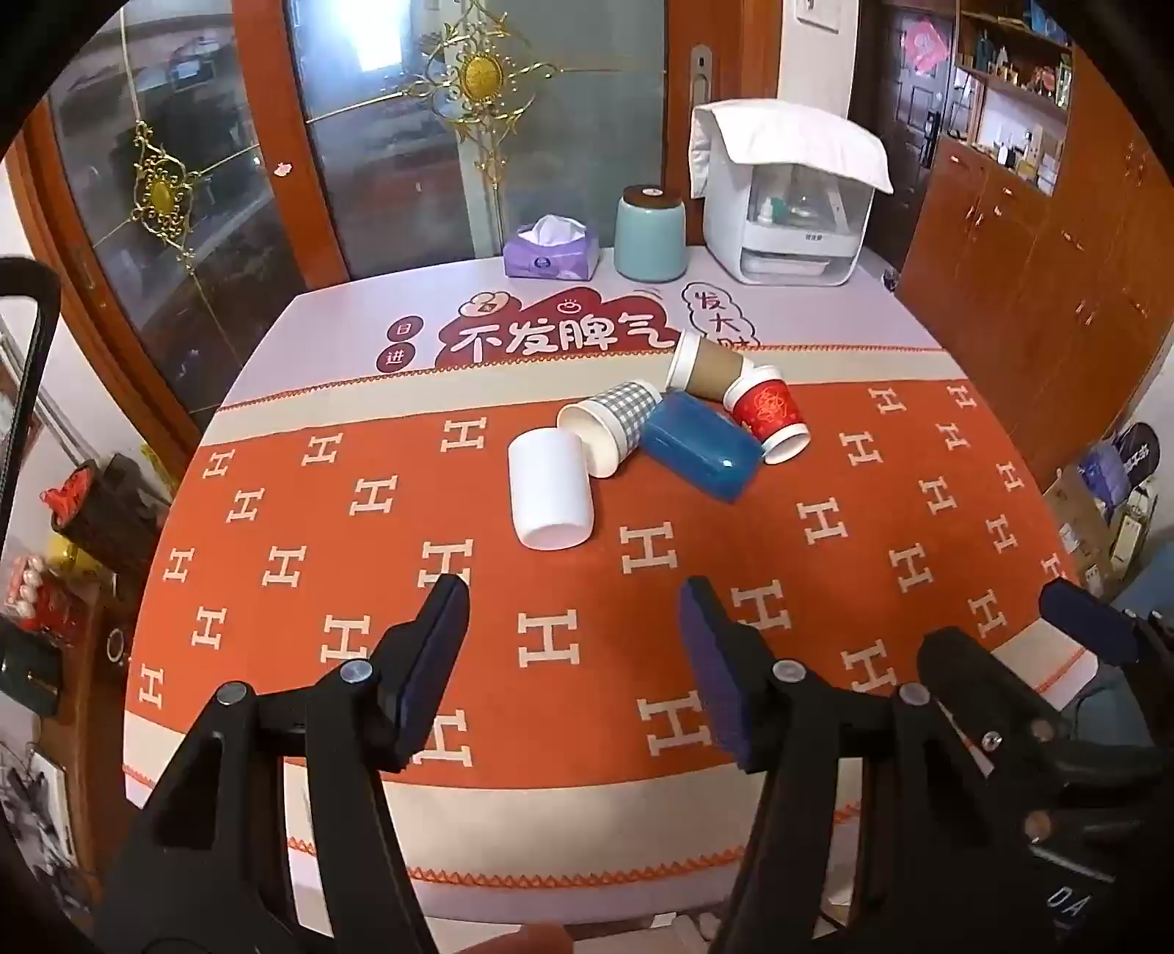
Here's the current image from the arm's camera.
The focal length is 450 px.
Operator: After a horizontal mirror of the image, is the plain white cup at (x=552, y=508) found to the left or right of the red cup at (x=760, y=402)?
Robot: right
Operator: To check whether a tray fits between them, you run a ruler from the plain white cup at (x=552, y=508) toward the red cup at (x=760, y=402). Which way in the picture does it point, left or right?
Robot: right
